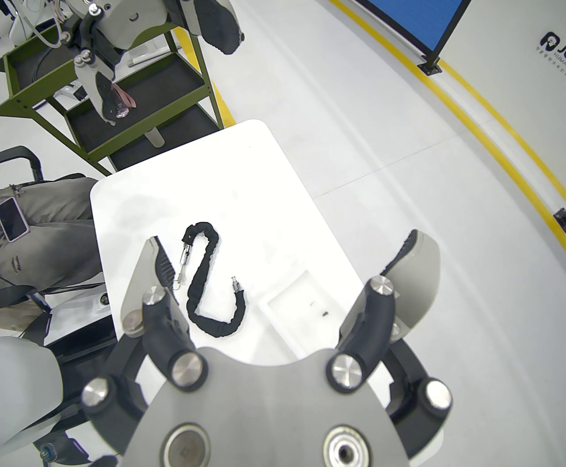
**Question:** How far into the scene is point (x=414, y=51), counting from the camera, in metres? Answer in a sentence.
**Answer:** The camera sees point (x=414, y=51) at a depth of 1.756 m.

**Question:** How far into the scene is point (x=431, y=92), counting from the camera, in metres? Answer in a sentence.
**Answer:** The camera sees point (x=431, y=92) at a depth of 1.589 m.

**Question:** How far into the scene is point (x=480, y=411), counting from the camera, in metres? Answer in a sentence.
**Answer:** The camera sees point (x=480, y=411) at a depth of 0.895 m.

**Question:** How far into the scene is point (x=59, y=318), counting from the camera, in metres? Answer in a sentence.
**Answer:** The camera sees point (x=59, y=318) at a depth of 0.756 m.

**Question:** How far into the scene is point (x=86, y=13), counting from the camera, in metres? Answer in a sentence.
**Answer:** The camera sees point (x=86, y=13) at a depth of 0.141 m.

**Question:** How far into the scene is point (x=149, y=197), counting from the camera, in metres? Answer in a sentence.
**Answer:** The camera sees point (x=149, y=197) at a depth of 0.618 m.

